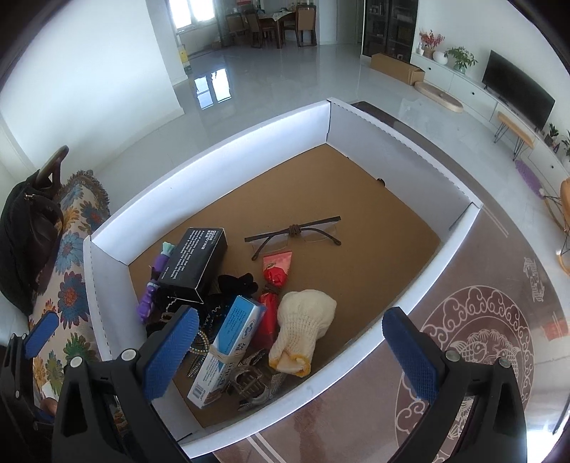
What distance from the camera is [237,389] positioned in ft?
0.620

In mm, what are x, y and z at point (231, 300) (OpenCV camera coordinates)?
(-65, 65, 239)

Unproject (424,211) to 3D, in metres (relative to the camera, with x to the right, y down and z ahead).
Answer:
(0.211, -0.051, 0.292)

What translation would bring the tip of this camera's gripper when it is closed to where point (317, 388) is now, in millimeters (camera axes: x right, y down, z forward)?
(21, 74, 12)

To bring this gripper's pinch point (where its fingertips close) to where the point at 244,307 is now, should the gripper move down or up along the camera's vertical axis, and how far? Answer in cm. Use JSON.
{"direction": "down", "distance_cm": 2.6}

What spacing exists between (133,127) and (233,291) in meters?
1.851

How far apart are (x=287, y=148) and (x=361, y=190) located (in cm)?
14.2

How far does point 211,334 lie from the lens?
0.215m

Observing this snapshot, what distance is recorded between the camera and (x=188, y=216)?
1.061 feet

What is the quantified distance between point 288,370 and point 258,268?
0.133 meters

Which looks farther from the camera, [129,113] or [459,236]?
[129,113]

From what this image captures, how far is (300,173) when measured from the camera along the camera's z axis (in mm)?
353

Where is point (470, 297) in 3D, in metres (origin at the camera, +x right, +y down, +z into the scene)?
(0.271, 0.080, 0.236)

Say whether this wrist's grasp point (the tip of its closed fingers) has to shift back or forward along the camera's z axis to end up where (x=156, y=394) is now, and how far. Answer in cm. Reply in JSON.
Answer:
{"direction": "back", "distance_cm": 6.9}

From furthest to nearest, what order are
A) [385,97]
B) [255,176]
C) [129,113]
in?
[385,97] > [129,113] > [255,176]

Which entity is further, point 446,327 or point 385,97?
point 385,97

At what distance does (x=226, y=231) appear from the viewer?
1.020 ft

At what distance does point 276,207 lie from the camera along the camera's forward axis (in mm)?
322

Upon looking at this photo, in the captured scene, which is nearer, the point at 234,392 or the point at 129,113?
the point at 234,392

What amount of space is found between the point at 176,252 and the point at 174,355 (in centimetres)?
20.8

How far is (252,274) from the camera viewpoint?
0.279 m

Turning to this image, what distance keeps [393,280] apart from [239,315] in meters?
0.195

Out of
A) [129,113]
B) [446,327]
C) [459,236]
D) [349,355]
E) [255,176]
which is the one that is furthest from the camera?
[129,113]

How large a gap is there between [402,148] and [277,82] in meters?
2.067

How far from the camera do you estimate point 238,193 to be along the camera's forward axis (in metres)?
0.342

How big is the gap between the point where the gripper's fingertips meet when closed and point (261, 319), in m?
0.123

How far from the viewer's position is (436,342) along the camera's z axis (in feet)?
0.711
